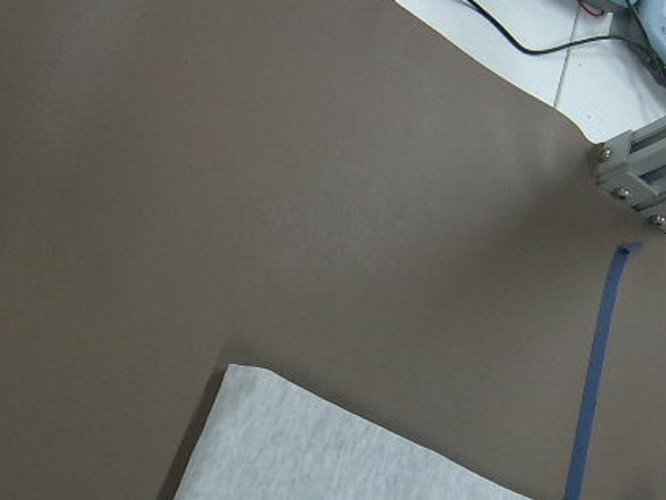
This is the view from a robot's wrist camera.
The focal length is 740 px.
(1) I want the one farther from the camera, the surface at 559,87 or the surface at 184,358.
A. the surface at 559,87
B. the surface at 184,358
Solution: A. the surface at 559,87
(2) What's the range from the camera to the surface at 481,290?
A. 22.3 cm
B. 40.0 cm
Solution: B. 40.0 cm
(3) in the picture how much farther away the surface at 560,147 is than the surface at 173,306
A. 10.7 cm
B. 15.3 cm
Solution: B. 15.3 cm
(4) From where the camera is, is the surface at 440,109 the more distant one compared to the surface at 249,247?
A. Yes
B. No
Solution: A. Yes
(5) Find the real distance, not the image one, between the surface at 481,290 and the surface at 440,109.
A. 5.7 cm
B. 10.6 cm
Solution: B. 10.6 cm
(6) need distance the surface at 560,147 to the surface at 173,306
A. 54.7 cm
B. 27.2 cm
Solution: B. 27.2 cm
